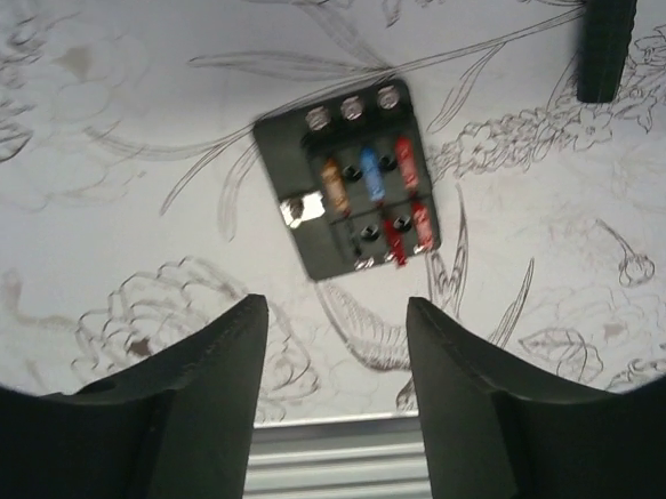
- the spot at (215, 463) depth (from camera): 92 millimeters
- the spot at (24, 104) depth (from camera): 190 millimeters
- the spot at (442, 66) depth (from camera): 186 millimeters
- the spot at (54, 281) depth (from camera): 235 millimeters
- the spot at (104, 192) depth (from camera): 211 millimeters
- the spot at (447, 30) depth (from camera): 179 millimeters
